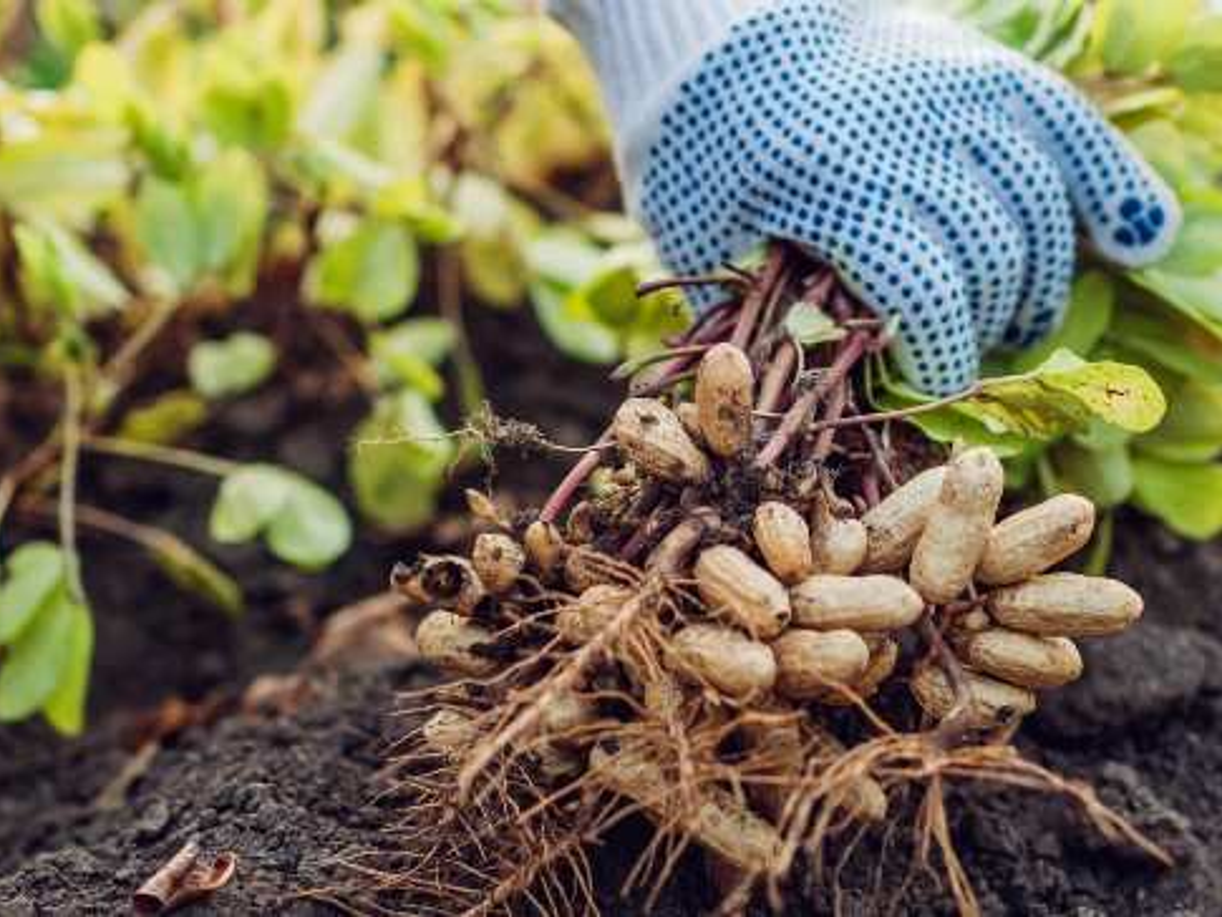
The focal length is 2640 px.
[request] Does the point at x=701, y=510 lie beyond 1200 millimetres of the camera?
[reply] No
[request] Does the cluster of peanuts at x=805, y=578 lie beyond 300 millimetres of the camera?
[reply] Yes
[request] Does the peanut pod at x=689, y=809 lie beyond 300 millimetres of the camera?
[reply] Yes
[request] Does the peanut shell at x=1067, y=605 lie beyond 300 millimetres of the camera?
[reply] Yes
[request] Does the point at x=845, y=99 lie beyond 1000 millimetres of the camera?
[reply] No
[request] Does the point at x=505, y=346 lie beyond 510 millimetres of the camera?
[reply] Yes
